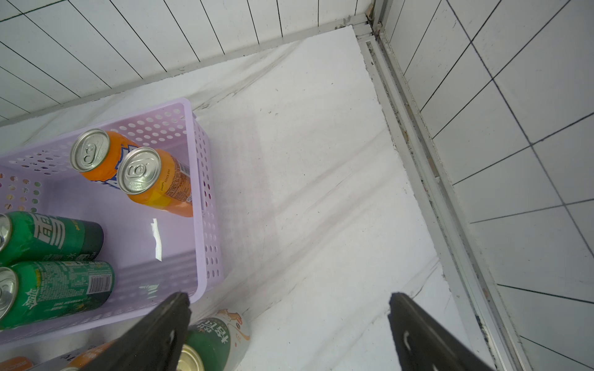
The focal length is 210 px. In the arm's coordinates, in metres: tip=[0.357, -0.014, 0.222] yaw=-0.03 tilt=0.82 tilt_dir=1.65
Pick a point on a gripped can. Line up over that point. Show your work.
Gripped can: at (46, 290)
Spot straight below the gripper: (308, 279)
Offset right in the picture ≈ -0.293 m
Offset up in the picture ≈ -0.010 m
Picture right, in the arm's axes = (cos(yaw), sin(yaw)) = (cos(-0.03), sin(-0.03)) = (1.000, -0.030)
Picture up, in the arm's axes = (-sin(yaw), cos(yaw)) = (0.030, 1.000)
Move = offset right × picture right + offset up × picture up = -0.293 × (1.000, -0.030) + (-0.010) × (0.030, 1.000) = (-0.293, -0.001) m
Target = tip + move = (0.357, -0.014) + (-0.293, -0.001) = (0.064, -0.015) m
Distance to move = √((-0.293)² + (-0.001)²) = 0.293 m
Lined up to begin with (within 0.02 m)? 0.293 ≥ 0.02, so no
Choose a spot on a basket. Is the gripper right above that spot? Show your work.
Basket: at (161, 249)
Spot straight below the gripper: (308, 279)
Offset right in the picture ≈ -0.226 m
Offset up in the picture ≈ 0.038 m
Picture right, in the arm's axes = (cos(yaw), sin(yaw)) = (cos(-0.03), sin(-0.03)) = (1.000, -0.030)
Picture up, in the arm's axes = (-sin(yaw), cos(yaw)) = (0.030, 1.000)
Move = offset right × picture right + offset up × picture up = -0.226 × (1.000, -0.030) + 0.038 × (0.030, 1.000) = (-0.225, 0.045) m
Target = tip + move = (0.357, -0.014) + (-0.225, 0.045) = (0.132, 0.031) m
Distance to move = √((-0.225)² + 0.045²) = 0.229 m
Lined up (within 0.02 m)? 0.229 ≥ 0.02, so no
